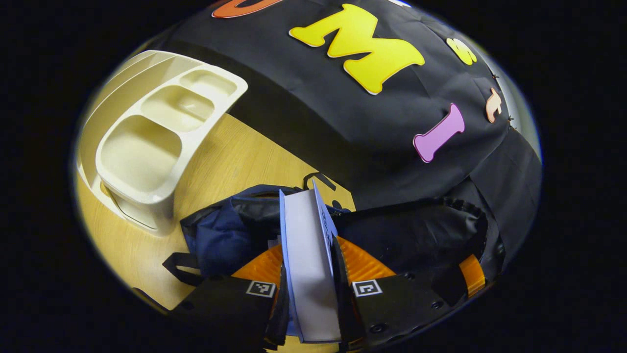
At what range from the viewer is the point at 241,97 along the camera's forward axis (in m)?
0.35

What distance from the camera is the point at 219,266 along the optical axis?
0.481 feet

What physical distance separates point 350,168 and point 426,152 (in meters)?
0.32

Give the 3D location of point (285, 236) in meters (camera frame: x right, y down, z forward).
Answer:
(-0.022, 0.053, 0.117)

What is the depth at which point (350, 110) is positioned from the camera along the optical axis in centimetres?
40.7

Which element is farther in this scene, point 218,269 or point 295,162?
point 295,162

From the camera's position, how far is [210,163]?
10.39 inches

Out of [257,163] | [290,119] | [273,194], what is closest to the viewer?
[273,194]

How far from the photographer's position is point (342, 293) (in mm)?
67

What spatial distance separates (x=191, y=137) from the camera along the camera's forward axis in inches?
4.69

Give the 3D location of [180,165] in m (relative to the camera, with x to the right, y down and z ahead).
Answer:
(-0.129, -0.015, 0.109)

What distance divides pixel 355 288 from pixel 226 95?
26.5cm

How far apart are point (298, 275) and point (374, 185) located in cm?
58.6

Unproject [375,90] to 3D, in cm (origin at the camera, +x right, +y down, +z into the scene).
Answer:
(18.6, -29.5, 35.9)

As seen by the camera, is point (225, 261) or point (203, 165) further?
point (203, 165)

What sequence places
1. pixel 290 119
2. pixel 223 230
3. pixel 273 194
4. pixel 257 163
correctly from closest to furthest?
1. pixel 223 230
2. pixel 273 194
3. pixel 257 163
4. pixel 290 119

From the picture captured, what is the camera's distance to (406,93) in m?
0.35

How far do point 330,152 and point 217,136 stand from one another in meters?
0.36

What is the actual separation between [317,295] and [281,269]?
0.117 feet

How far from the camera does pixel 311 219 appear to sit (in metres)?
0.12

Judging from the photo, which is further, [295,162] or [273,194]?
[295,162]

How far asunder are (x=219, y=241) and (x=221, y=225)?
27mm

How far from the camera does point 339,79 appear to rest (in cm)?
34.3
